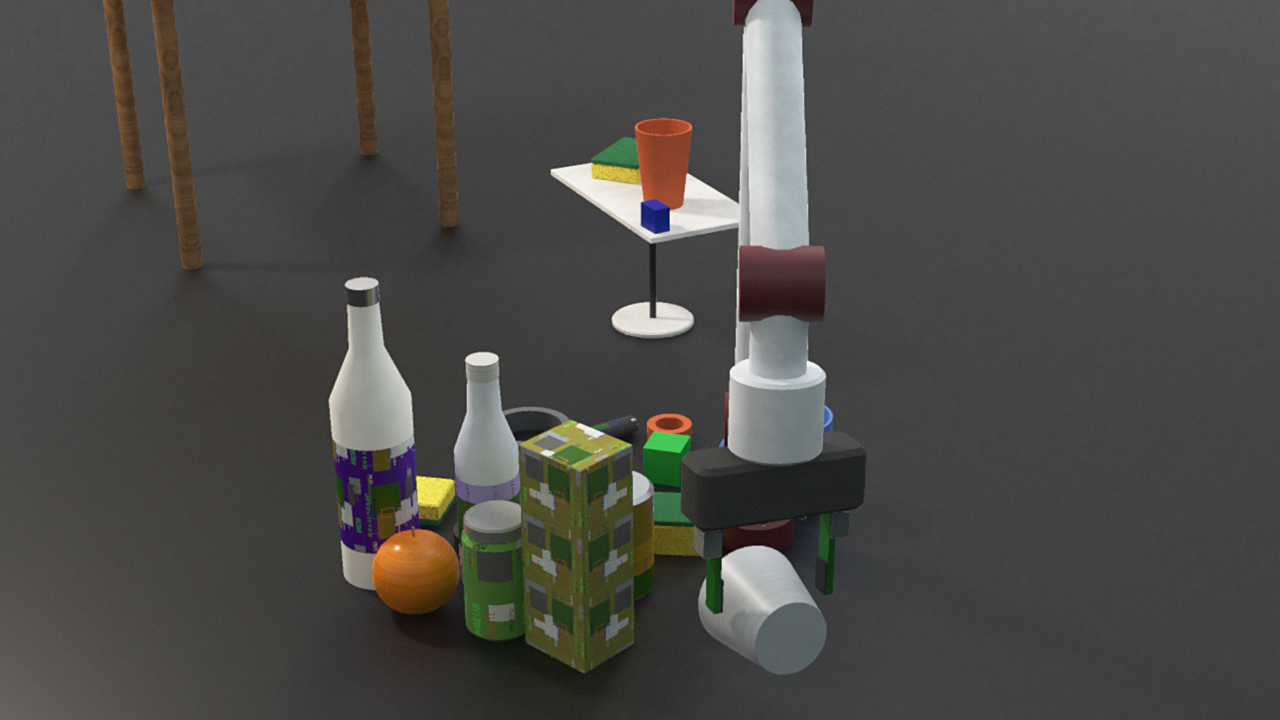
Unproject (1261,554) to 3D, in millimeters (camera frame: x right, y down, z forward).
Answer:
(613, 192, 1778)

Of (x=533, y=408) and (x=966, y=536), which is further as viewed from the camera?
(x=533, y=408)

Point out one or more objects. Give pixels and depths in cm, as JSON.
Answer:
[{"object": "cup", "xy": [766, 612], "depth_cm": 142.6}, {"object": "box", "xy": [577, 544], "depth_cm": 154.5}]

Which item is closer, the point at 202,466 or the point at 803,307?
the point at 803,307

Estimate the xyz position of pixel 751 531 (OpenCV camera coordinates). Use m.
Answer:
(0.109, 0.168, 1.766)

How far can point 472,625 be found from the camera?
5.388ft

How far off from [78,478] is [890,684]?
91.1 centimetres

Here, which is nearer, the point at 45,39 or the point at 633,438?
the point at 633,438

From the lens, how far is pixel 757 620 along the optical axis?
1428 mm

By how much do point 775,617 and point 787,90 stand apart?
1.369ft

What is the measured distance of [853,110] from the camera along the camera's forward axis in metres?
3.173

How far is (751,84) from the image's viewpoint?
143.9 centimetres

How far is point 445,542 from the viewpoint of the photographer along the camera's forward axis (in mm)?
1680

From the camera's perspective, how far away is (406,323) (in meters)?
2.317

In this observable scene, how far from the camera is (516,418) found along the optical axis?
6.652ft

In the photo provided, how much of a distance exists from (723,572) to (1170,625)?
46.5 centimetres

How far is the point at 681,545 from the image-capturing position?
1774mm

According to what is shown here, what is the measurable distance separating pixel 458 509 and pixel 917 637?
1.457 feet
